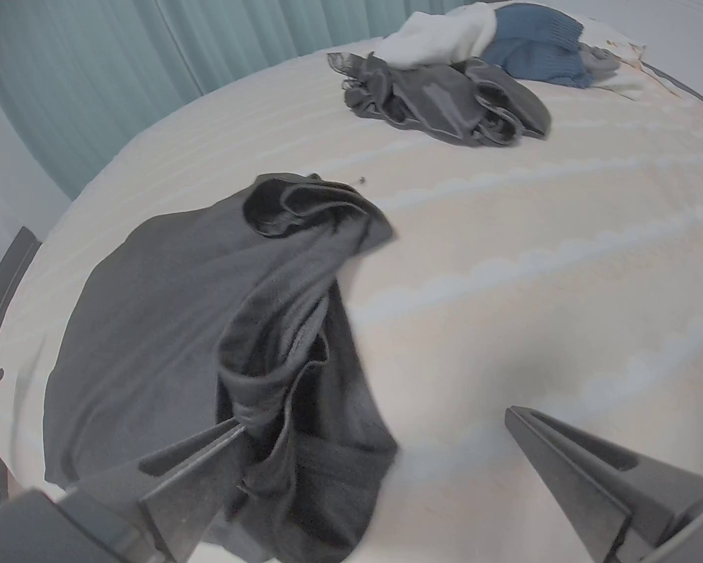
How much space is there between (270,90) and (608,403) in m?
0.751

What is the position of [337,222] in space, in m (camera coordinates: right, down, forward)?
(-0.009, -0.035, 0.153)

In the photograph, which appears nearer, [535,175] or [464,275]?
[464,275]

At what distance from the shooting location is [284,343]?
0.362ft

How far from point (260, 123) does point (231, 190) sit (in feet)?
0.648

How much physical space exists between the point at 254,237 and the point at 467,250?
0.128 meters

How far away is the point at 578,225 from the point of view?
0.405ft

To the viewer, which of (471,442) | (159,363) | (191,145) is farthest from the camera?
(191,145)

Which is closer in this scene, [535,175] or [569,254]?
[569,254]

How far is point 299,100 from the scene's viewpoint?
388 mm

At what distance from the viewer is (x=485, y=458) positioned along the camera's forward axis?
79 millimetres

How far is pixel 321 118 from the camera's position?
30.2cm

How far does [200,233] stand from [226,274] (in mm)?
53

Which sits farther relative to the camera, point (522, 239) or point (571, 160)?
point (571, 160)

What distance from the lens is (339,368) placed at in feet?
0.369

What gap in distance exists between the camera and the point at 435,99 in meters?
0.198

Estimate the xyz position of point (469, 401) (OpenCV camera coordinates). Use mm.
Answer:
(48, 50, 93)

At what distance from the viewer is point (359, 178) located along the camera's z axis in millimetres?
200

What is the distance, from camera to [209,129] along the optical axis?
17.84 inches

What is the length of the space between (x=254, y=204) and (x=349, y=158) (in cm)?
11.7

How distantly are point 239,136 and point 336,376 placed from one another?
0.397 m

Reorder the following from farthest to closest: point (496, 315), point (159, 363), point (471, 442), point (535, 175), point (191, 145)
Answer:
point (191, 145) > point (535, 175) > point (159, 363) > point (496, 315) > point (471, 442)

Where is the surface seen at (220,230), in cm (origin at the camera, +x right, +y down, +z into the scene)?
(-9.1, -3.5, 16.8)
